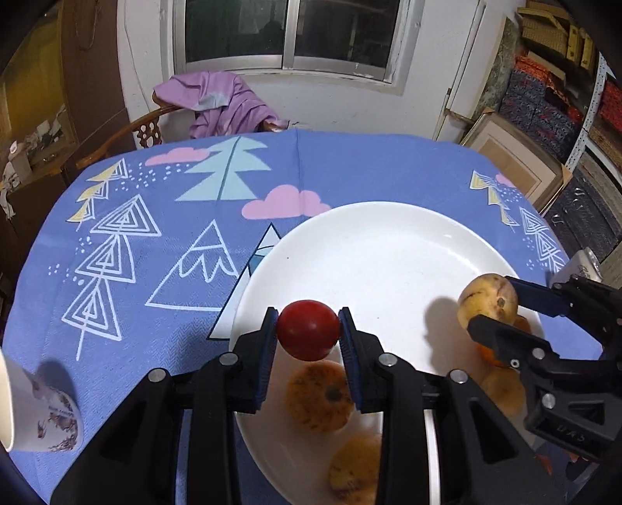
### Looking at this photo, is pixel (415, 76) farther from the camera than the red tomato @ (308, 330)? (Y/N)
Y.

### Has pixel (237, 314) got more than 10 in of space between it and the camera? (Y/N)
N.

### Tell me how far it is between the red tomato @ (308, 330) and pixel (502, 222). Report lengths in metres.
0.350 m.

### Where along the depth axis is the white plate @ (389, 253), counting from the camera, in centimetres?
19.5 cm.

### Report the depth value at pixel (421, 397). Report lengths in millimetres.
57 mm.

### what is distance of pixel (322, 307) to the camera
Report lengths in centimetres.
11.1 cm.

